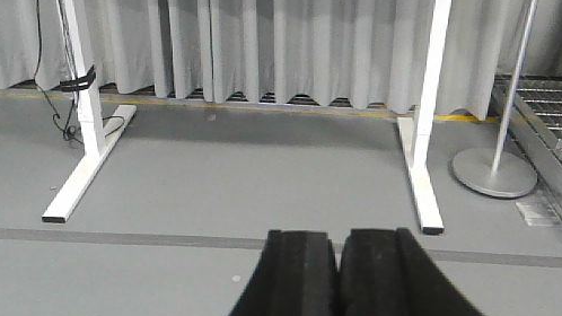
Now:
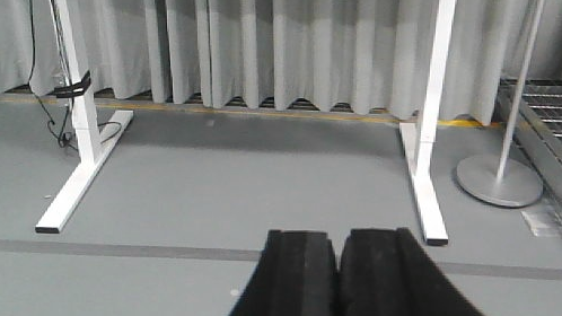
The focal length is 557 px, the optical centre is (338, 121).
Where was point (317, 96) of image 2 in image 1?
[317, 91]
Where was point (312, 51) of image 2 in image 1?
[311, 47]
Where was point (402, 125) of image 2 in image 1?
[400, 120]
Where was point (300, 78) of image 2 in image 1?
[300, 74]
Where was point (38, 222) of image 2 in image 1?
[45, 212]
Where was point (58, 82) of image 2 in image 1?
[63, 76]
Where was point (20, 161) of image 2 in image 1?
[27, 154]
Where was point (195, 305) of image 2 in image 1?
[199, 290]
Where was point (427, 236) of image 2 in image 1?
[423, 225]
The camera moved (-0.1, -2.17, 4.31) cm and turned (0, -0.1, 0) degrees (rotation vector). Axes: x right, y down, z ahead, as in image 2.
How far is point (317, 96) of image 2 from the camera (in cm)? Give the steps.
In image 1: (317, 91)
Lens distortion: small
With the camera's turn undone = (317, 91) rotated by (0, 0.1, 0) degrees = (318, 91)
Disparity in y = 91 - 96 = -5 px, too small to triangulate
Estimated depth ~ 217.7 cm
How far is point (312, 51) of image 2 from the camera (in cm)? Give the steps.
In image 1: (311, 47)
Lens distortion: small
With the camera's turn undone = (311, 47) rotated by (0, 0.1, 0) degrees = (312, 47)
Disparity in y = 47 - 51 = -4 px, too small to triangulate
Estimated depth ~ 210.6 cm
